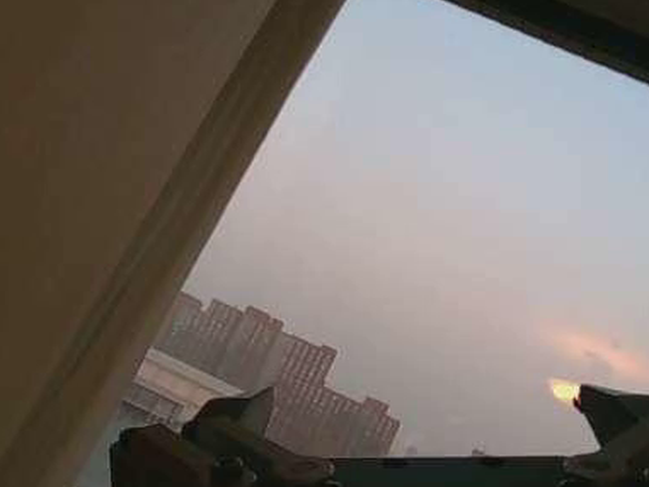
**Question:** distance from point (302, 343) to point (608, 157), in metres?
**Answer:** 0.561 metres

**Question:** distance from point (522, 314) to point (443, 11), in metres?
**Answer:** 0.511 metres

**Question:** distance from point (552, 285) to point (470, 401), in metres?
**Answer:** 0.214 metres

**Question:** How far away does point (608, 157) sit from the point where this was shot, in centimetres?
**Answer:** 102.9 centimetres

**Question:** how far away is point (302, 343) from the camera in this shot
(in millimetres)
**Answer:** 965 millimetres

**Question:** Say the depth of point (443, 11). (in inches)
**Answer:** 42.9 inches

